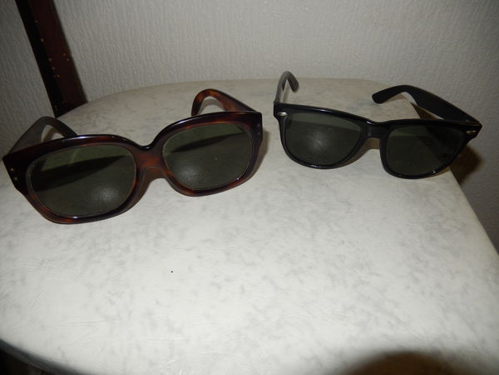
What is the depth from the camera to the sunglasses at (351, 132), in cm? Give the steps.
Edges: (273, 107), (481, 129)
Real size across the view ≈ 18.3 cm
Apparent size = √((481 − 273)² + (129 − 107)²) = 209 px
Focal length ≈ 360 px
Depth = focal length × real size / apparent size = 360 × 18.3 / 209 = 31.5 cm
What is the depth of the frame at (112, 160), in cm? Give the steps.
Edges: (9, 178), (263, 136)
Real size across the view ≈ 19.3 cm
Apparent size = √((263 − 9)² + (178 − 136)²) = 257 px
Depth = focal length × real size / apparent size = 360 × 19.3 / 257 = 27.0 cm
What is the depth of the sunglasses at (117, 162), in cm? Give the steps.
Edges: (10, 178), (263, 136)
Real size across the view ≈ 19.2 cm
Apparent size = √((263 − 10)² + (178 − 136)²) = 256 px
Depth = focal length × real size / apparent size = 360 × 19.2 / 256 = 27.0 cm
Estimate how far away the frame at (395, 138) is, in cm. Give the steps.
Edges: (273, 107), (480, 131)
Real size across the view ≈ 18.2 cm
Apparent size = √((480 − 273)² + (131 − 107)²) = 208 px
Depth = focal length × real size / apparent size = 360 × 18.2 / 208 = 31.5 cm
